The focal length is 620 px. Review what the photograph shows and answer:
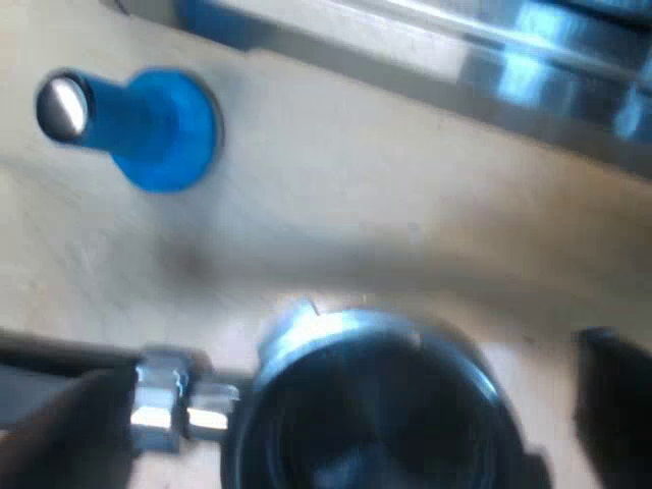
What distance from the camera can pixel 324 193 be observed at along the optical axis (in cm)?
25.7

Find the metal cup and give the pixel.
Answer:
(346, 328)

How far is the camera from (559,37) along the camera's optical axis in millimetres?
176

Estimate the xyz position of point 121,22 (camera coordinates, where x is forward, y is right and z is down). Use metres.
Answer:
(0.276, -0.094, -0.102)

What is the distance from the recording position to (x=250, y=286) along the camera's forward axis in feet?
0.885

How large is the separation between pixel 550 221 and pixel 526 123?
4.7cm

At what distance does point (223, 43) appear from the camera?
0.249m

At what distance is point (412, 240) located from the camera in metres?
0.249

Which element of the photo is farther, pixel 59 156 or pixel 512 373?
pixel 59 156

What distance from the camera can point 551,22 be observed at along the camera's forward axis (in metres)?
0.176

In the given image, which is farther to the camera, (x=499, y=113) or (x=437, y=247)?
(x=437, y=247)

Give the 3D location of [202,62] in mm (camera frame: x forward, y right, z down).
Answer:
(267, -57, -82)

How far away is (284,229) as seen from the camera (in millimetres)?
263

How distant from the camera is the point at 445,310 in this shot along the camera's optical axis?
24.8 cm

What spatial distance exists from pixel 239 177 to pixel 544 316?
0.447 ft

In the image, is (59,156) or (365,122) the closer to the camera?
(365,122)

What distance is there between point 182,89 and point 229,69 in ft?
0.074

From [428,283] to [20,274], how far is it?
0.641ft
